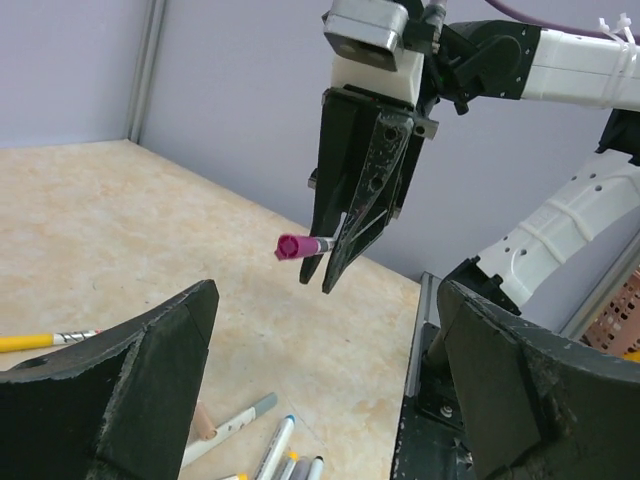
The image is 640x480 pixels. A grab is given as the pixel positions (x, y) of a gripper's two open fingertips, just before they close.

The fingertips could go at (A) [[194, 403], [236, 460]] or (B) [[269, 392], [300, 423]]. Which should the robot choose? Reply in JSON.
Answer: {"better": "A", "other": "slips"}

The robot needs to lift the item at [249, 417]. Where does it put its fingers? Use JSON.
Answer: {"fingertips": [[225, 412], [249, 438]]}

